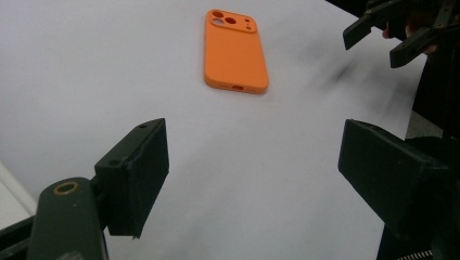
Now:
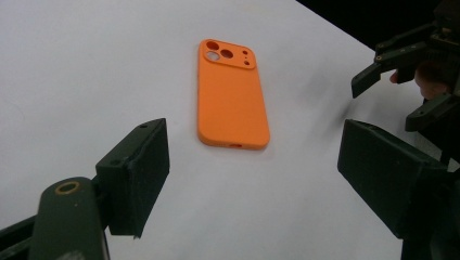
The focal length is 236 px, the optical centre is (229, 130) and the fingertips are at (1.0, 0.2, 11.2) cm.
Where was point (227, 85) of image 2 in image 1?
[230, 43]
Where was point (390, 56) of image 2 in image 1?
[378, 9]
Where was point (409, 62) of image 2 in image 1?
[397, 13]
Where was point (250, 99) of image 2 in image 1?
[251, 54]
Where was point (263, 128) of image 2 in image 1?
[262, 74]
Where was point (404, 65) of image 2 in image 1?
[392, 17]
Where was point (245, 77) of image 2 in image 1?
[247, 38]
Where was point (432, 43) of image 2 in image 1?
out of view
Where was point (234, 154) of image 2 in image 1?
[236, 95]
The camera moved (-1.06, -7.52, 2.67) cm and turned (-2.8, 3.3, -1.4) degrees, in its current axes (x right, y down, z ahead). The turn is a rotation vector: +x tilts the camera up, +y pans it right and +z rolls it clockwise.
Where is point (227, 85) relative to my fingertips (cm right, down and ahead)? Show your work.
In image 1: (230, 43)
Lens distortion: small
Corrected for the turn = (230, 43) rotated by (2.8, -3.3, 1.4) degrees = (219, 29)
Shift in y = 29 − 85 = -56 px
Pixels from centre = 29 − 130 = -101 px
Depth = (focal length × move down − pixels from centre × move ahead) ÷ shift = (236 × (-7.52) − (-101) × 2.67) ÷ (-56) = (-1774.72 − (-269.67)) ÷ (-56) = -1505.05 ÷ (-56) = 26.9 cm
Right of the camera = (x − centre x) × depth ÷ focal length = (227 − 229) × 26.9 ÷ 236 = -0.2 cm
Down from the camera = (y − centre y) × depth ÷ focal length = (85 − 130) × 26.9 ÷ 236 = -5.1 cm
Offset = (right, down, depth) − fingertips = (-0.2, -5.1, 26.9) − (1.0, 0.2, 11.2) = (-1.2, -5.3, 15.7) cm
Between the fingers? no
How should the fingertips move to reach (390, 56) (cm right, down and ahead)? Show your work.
In image 1: (378, 9)
Lens distortion: small
Corrected for the turn = (378, 9) rotated by (2.8, -3.3, 1.4) degrees = (366, 2)
Shift in y = 2 − 56 = -54 px
Pixels from centre = 2 − 130 = -128 px
Depth = (focal length × move down − pixels from centre × move ahead) ÷ shift = (236 × (-7.52) − (-128) × 2.67) ÷ (-54) = (-1774.72 − (-341.76)) ÷ (-54) = -1432.96 ÷ (-54) = 26.5 cm
Right of the camera = (x − centre x) × depth ÷ focal length = (390 − 229) × 26.5 ÷ 236 = 18.1 cm
Down from the camera = (y − centre y) × depth ÷ focal length = (56 − 130) × 26.5 ÷ 236 = -8.3 cm
Offset = (right, down, depth) − fingertips = (18.1, -8.3, 26.5) − (1.0, 0.2, 11.2) = (17.1, -8.5, 15.3) cm
Between the fingers? no
